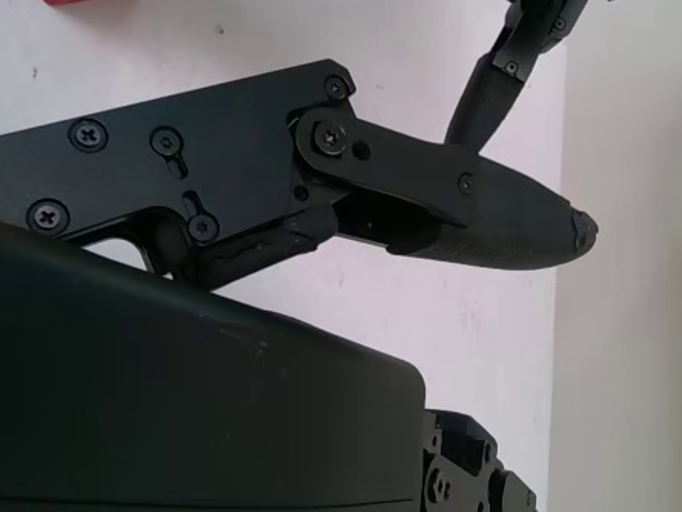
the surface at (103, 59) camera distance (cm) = 21
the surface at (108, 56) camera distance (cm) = 21
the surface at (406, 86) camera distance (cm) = 41
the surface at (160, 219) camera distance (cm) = 8
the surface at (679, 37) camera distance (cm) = 108
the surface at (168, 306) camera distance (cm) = 6
